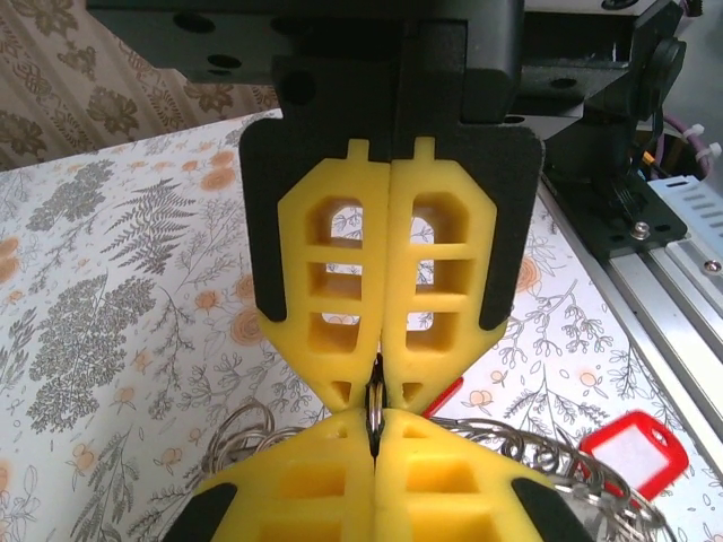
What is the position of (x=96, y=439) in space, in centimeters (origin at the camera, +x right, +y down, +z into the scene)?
(-18.5, 11.6, 30.0)

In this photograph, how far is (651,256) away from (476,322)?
11.95 inches

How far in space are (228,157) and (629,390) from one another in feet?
1.49

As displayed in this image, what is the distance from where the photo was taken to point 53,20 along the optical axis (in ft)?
1.71

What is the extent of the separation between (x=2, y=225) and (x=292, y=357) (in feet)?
1.90

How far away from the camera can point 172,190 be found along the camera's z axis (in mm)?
490

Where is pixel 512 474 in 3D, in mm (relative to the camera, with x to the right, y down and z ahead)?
(22, 30, 65)

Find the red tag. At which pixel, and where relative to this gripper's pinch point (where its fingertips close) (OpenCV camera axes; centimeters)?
(633, 452), offset (14.6, 6.5, 14.6)

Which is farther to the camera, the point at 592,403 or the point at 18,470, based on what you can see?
the point at 18,470

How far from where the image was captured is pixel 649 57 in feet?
0.91

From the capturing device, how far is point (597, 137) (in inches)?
13.23

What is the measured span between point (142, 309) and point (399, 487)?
0.37 metres

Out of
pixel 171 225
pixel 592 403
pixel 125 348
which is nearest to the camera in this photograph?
pixel 592 403

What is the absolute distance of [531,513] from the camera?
56 mm

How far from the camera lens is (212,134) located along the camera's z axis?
1.827 feet

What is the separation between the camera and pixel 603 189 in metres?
0.35

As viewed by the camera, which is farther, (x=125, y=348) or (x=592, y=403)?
(x=125, y=348)

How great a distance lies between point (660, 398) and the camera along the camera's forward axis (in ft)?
0.84
